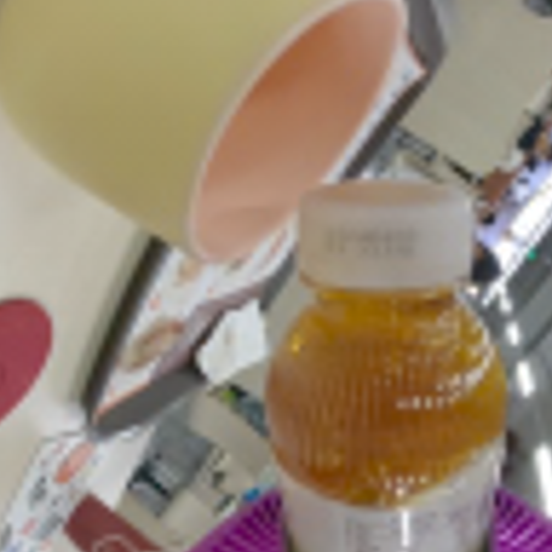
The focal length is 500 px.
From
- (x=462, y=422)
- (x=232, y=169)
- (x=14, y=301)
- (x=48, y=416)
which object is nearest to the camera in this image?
(x=462, y=422)

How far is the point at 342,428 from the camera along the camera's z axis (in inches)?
3.51

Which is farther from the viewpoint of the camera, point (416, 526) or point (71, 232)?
point (71, 232)

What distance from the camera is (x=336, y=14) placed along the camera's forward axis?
0.402 feet

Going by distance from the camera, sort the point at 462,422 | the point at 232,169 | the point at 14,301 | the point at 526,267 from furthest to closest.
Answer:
1. the point at 526,267
2. the point at 14,301
3. the point at 232,169
4. the point at 462,422

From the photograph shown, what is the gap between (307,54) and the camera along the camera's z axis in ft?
0.473

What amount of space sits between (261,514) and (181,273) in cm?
23.4

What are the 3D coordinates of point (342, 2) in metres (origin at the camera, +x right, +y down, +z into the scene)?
(0.010, -0.054, 0.088)

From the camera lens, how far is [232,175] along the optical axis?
159mm

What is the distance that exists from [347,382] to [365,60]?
0.097 metres

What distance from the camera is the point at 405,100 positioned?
1.608 ft

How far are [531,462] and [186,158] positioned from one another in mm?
6740

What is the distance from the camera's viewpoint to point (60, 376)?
292mm

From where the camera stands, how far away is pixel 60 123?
105 millimetres

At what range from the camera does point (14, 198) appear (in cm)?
17.1

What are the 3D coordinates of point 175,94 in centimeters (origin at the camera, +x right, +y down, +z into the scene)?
(-2.0, -3.4, 8.9)

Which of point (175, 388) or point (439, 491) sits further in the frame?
point (175, 388)

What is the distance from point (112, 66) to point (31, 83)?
29 mm

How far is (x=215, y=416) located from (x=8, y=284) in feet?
6.251

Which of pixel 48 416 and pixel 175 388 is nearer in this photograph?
pixel 48 416

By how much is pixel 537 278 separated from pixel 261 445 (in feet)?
23.642

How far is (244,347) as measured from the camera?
53.3 centimetres

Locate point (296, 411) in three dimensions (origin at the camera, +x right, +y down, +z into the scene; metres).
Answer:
(0.003, 0.026, 0.095)
